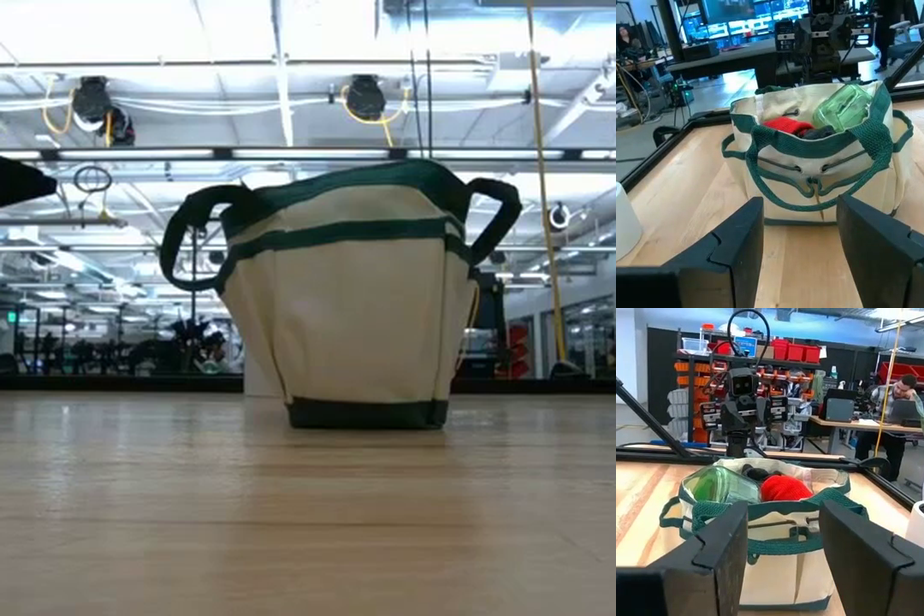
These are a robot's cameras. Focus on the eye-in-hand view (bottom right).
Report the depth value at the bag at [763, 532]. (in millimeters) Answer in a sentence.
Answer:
The bag at [763, 532] has a depth from the camera of 256 millimeters.
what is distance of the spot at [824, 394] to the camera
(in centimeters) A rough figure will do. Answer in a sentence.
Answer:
Relative to the camera, the spot at [824, 394] sits at a depth of 260 centimeters.
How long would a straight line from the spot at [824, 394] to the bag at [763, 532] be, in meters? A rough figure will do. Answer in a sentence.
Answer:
The actual distance between the spot at [824, 394] and the bag at [763, 532] is close to 2.50 meters.
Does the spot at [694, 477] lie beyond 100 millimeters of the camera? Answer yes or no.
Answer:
yes
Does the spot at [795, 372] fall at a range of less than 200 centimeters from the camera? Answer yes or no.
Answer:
no
